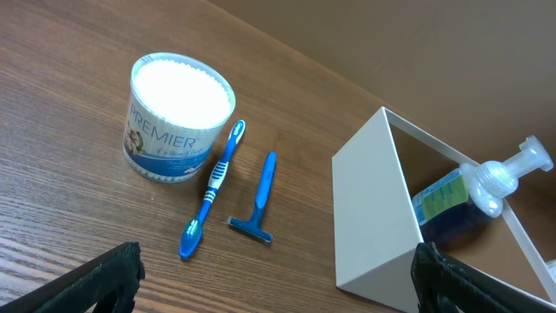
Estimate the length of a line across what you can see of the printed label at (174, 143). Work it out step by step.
Physical span ≈ 6.7 cm
Endpoints: (126, 126), (207, 155)
Apparent span = √((207 − 126)² + (155 − 126)²) = 86 px
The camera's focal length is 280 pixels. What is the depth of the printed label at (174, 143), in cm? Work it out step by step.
Distance from the camera = focal length × physical span ÷ apparent span = 280 × 6.7 ÷ 86 = 21.8 cm
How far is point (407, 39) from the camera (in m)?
0.559
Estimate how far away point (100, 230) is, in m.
0.202
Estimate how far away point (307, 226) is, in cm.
30.0
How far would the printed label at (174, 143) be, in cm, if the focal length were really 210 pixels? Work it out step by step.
Distance from the camera = focal length × physical span ÷ apparent span = 210 × 6.7 ÷ 86 = 16.4 cm
